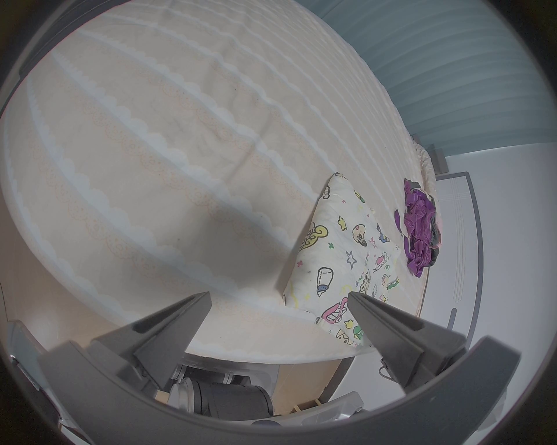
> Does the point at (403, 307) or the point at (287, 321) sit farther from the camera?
The point at (403, 307)
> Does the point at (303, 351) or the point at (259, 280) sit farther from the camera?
The point at (303, 351)
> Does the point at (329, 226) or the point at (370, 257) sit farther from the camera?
The point at (370, 257)
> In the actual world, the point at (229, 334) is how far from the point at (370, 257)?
~237mm
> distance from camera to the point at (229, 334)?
~136mm
